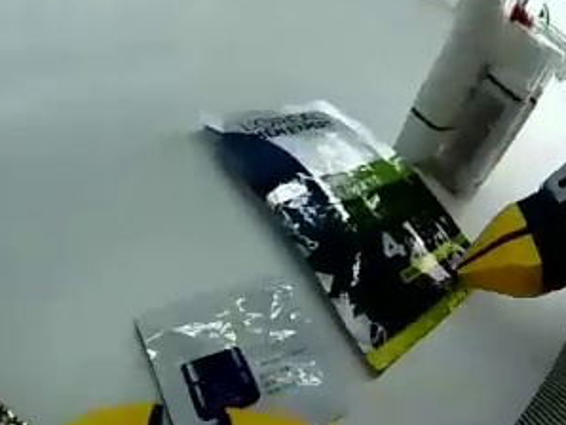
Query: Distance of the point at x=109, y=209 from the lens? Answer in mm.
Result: approximately 162 mm
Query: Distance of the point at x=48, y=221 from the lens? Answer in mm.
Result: approximately 147 mm
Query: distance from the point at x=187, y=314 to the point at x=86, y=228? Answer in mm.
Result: approximately 57 mm
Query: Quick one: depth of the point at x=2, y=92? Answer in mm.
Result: approximately 194 mm
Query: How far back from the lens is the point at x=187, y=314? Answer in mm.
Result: approximately 142 mm
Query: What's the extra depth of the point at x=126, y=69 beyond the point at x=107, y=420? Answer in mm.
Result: approximately 153 mm
